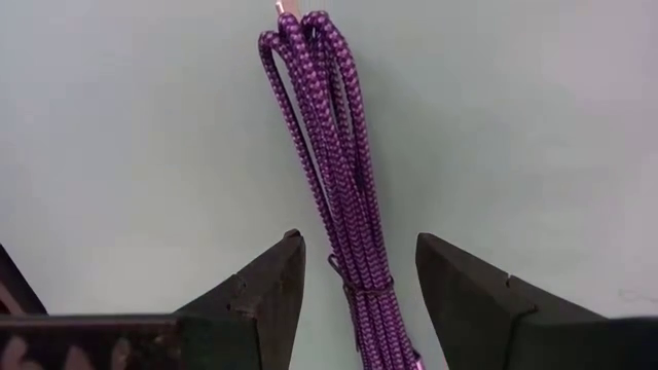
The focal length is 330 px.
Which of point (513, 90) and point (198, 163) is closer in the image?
point (513, 90)

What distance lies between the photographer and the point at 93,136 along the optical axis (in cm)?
13.1

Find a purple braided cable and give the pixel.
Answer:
(334, 154)

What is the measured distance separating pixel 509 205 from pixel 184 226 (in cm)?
12.5

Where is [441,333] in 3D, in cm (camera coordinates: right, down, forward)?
(2.9, 3.8, 8.7)

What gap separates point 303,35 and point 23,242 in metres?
0.16

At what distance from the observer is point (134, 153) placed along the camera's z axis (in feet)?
0.43

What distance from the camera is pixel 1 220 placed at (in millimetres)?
152

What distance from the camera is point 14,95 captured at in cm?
13.0

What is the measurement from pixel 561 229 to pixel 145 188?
0.516ft

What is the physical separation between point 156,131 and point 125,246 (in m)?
0.06

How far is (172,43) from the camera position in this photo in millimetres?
114

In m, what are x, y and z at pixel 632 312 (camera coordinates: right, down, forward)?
(0.108, 0.045, 0.119)

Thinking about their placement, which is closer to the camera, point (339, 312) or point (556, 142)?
point (556, 142)

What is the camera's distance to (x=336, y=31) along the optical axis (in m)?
0.09

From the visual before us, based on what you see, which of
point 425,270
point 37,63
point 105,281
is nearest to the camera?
point 425,270

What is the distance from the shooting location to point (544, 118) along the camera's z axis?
103 millimetres

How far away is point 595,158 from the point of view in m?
0.10
